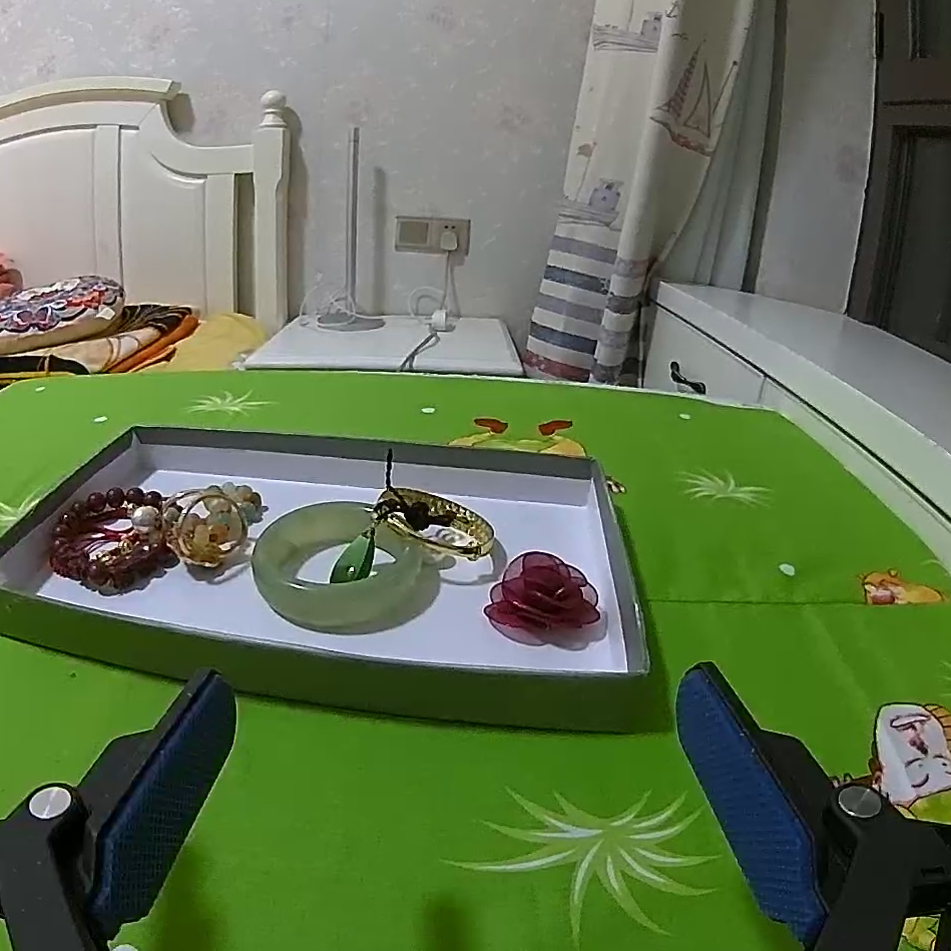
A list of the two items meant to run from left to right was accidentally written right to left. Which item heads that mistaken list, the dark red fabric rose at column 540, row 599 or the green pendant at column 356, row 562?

the dark red fabric rose

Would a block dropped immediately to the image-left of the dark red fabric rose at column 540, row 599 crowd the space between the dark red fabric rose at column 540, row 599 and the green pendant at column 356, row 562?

yes

